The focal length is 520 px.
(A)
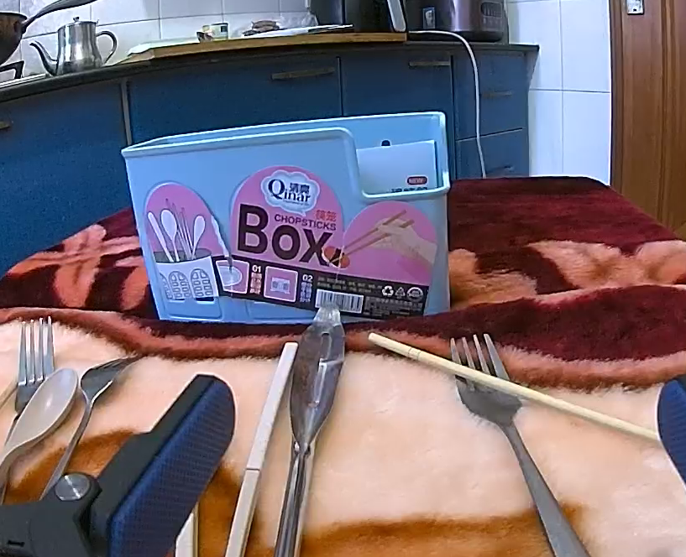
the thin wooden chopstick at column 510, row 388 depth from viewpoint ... 20.2 cm.
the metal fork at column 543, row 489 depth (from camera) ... 15.0 cm.
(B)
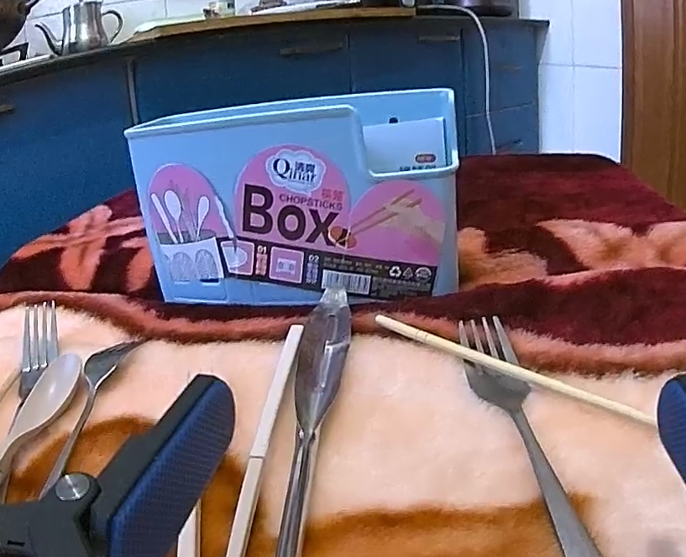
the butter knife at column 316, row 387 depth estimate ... 21.0 cm.
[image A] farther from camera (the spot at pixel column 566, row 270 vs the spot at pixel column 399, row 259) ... The spot at pixel column 566, row 270.
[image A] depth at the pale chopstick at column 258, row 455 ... 18.2 cm.
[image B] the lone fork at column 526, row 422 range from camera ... 17.4 cm.
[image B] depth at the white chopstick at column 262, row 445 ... 18.0 cm.
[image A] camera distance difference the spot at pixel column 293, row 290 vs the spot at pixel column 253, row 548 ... 13.9 cm.
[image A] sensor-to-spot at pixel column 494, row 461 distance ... 17.0 cm.
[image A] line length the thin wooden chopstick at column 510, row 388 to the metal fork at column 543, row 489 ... 5.7 cm.
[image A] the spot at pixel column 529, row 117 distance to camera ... 153.1 cm.
